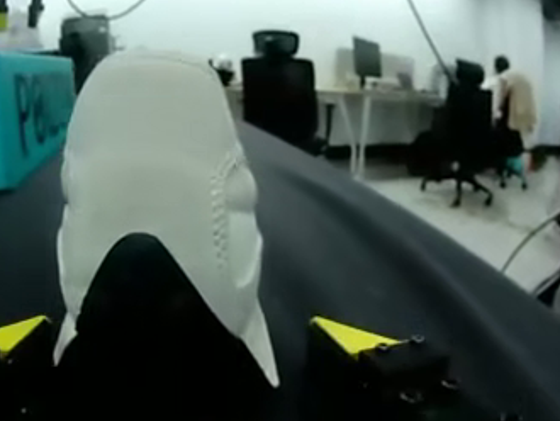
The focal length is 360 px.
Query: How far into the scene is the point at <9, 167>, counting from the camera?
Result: 301 mm.
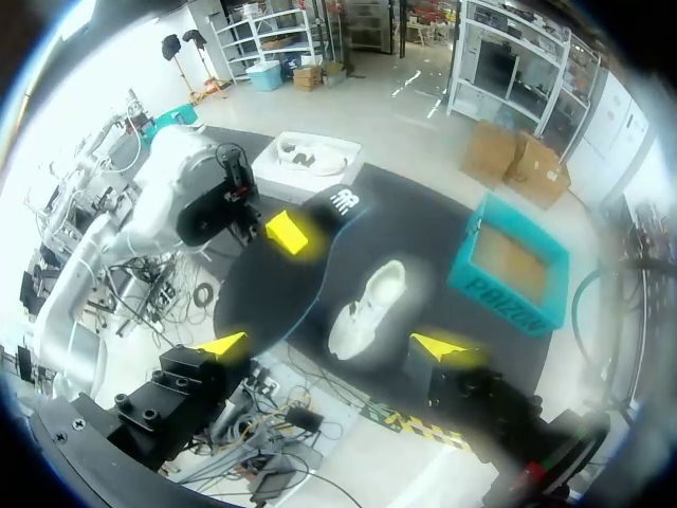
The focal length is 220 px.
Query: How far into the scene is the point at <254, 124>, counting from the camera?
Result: 2461 mm.
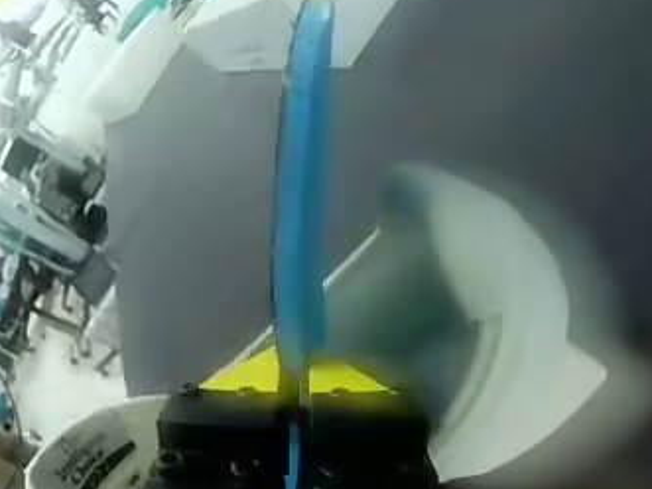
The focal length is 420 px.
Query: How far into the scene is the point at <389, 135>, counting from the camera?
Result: 297 mm.
